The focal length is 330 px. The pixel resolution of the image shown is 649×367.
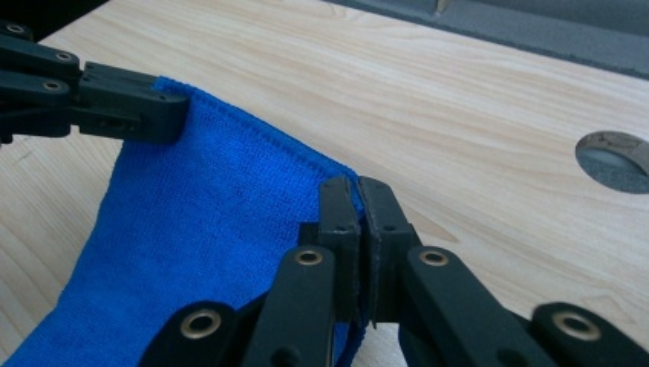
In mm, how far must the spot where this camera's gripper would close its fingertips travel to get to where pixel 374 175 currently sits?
113

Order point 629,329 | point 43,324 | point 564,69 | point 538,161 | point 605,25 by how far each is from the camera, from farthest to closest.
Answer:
point 605,25, point 564,69, point 538,161, point 43,324, point 629,329

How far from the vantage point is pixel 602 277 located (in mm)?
170

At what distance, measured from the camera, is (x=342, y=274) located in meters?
0.078

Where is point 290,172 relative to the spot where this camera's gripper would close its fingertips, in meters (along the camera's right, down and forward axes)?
(-0.021, -0.013, 0.012)

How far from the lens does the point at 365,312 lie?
0.085 meters

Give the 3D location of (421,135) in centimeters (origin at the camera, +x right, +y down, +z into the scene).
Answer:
(7.0, -3.5, 23.7)

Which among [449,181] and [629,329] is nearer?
[629,329]

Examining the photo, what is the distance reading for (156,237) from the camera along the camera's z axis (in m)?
0.164

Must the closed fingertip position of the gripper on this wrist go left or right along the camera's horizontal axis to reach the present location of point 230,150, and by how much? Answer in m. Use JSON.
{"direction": "left", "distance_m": 0.050}

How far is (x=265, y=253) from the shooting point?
136mm

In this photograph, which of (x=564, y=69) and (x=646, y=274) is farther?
(x=564, y=69)

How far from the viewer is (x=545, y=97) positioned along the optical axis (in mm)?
243

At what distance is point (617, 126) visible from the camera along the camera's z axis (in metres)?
0.221

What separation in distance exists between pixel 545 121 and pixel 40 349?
0.338 meters

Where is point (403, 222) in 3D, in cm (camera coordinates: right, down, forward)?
(2.0, 0.9, 8.1)

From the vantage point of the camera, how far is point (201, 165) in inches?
5.96

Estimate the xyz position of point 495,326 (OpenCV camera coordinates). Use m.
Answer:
(0.027, 0.022, 0.051)

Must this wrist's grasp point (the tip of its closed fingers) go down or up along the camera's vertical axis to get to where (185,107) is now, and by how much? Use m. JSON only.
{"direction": "up", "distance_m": 0.042}

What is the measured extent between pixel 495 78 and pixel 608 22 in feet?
4.410

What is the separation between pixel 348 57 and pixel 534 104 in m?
0.154

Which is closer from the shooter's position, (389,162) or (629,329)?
(629,329)

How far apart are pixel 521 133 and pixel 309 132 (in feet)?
0.485

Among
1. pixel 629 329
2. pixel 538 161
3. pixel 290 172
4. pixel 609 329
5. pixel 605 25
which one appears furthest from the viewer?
pixel 605 25

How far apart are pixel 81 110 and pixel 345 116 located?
0.171 meters

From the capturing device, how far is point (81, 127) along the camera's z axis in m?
0.131

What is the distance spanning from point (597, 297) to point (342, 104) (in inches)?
7.78
